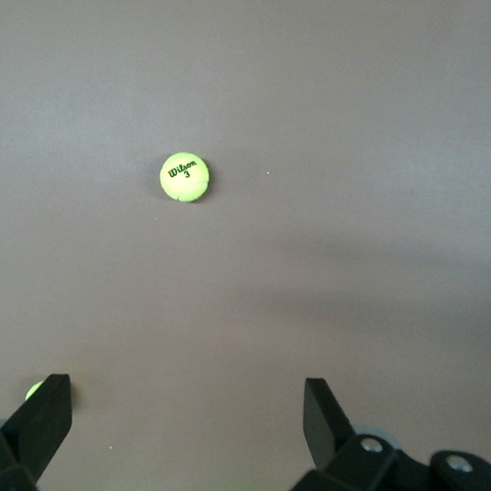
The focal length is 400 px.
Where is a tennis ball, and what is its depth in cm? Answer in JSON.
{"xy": [183, 174], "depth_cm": 53.8}
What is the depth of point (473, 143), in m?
0.57
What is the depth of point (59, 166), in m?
0.60
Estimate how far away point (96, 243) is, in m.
0.62
